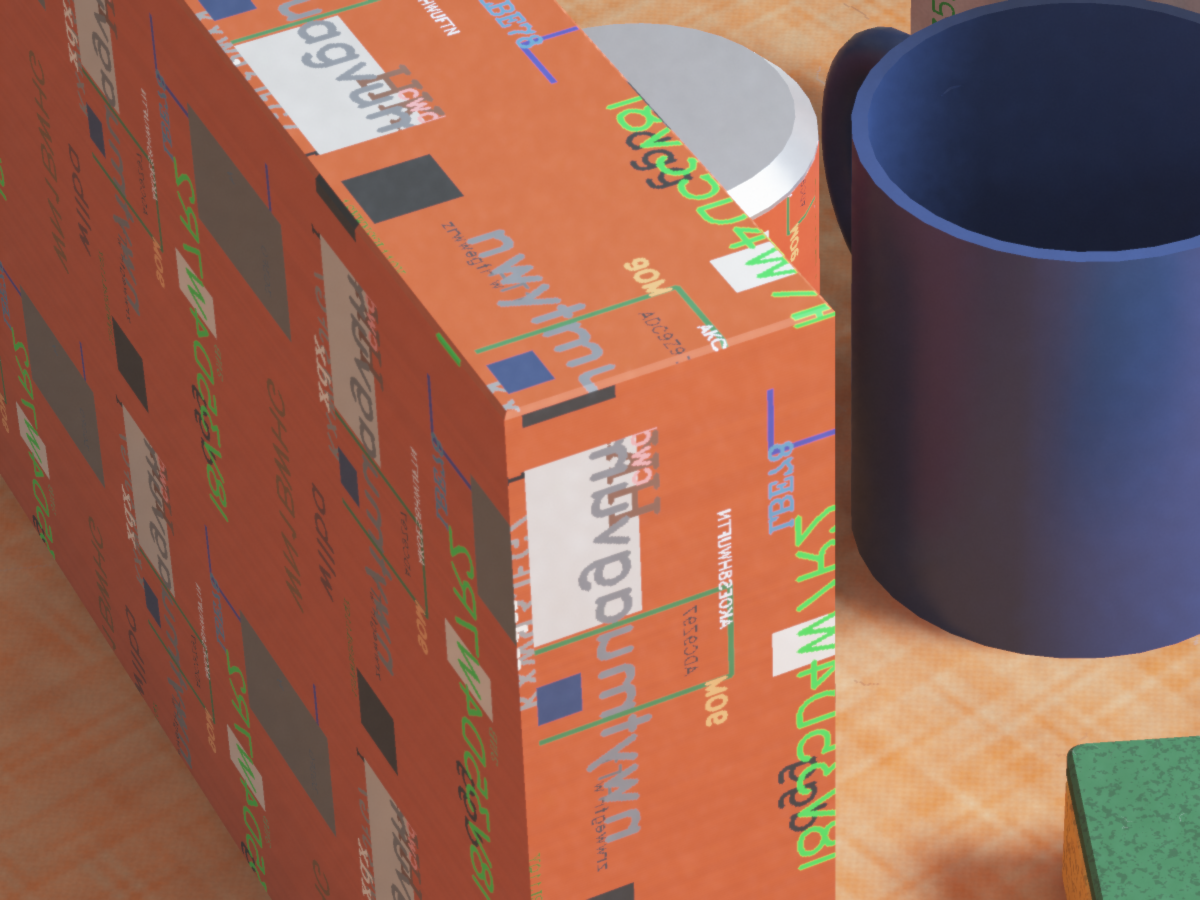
What distance is the mug at (1020, 350) from the camera at in centimeters? Digits only.
87.2
If you measured from the camera, would the spot at pixel (846, 107) or the spot at pixel (683, 164) be closer?
spot at pixel (683, 164)
Report the point-to-point distance between the mug at (1020, 350) and the spot at pixel (846, 107). [centimeters] Digits only.
10.2
Can you estimate how far the spot at pixel (683, 164) is from the spot at pixel (428, 273) in centimeters? Digits only.
4.5
Between the spot at pixel (834, 297) and the spot at pixel (428, 273), which is at greater depth?
spot at pixel (834, 297)
how far away is the spot at pixel (754, 648) from the camera in this shot
[centimeters] Digits only.
71.4
So how far away from us is the spot at pixel (255, 50) in this picture in centimeters? Digits only.
73.7
How far off is the spot at pixel (638, 344) from whoever took this picture in centimeters? Digits only.
67.6
